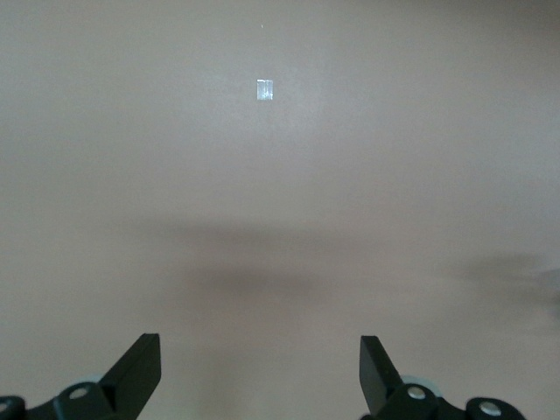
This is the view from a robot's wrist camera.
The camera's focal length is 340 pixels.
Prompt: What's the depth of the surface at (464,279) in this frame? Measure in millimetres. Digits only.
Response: 601

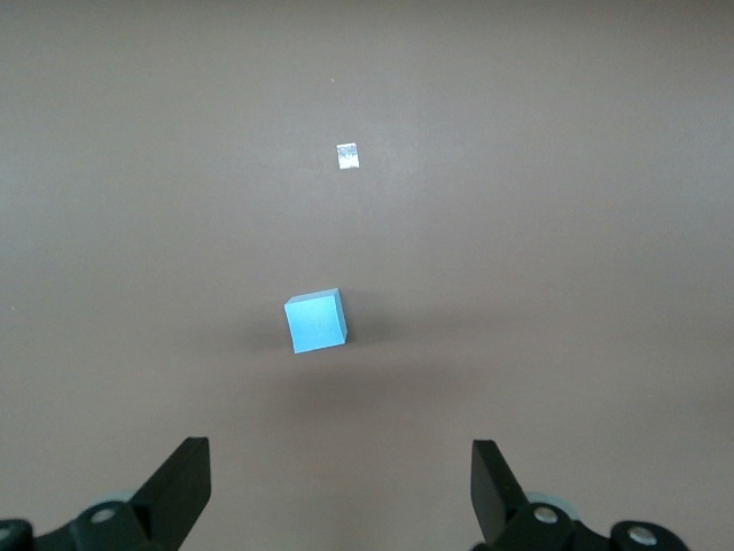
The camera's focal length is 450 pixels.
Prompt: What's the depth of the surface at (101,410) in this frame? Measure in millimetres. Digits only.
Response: 594

